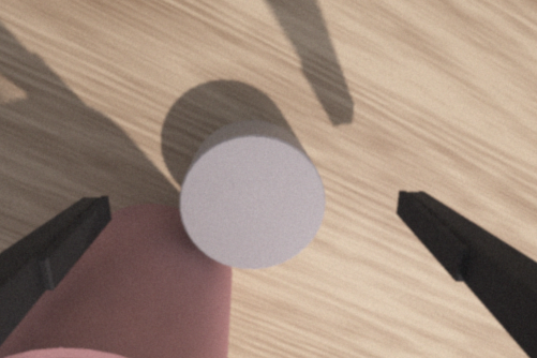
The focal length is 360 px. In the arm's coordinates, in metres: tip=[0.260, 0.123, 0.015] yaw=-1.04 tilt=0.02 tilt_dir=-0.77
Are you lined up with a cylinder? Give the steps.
Cylinder: pixel (252, 196)
Going straight down, the gripper lands at: (253, 193)
Offset right in the image ~ -0.001 m
Offset up in the image ~ -0.001 m
Image right, in the arm's axes = (cos(yaw), sin(yaw)) = (cos(-1.04), sin(-1.04)) = (0.506, -0.862)
Image up, in the arm's axes = (-sin(yaw), cos(yaw)) = (0.862, 0.506)
Move = offset right * image right + offset up * image up = -0.001 * (0.506, -0.862) + (-0.001) * (0.862, 0.506) = (-0.001, 0.000) m
New position = tip + move = (0.260, 0.123) + (-0.001, 0.000) = (0.259, 0.123) m
Length of the move = sqrt((-0.001)**2 + 0.000**2) = 0.001 m
Lined up (within 0.02 m)? 0.001 < 0.02, so yes
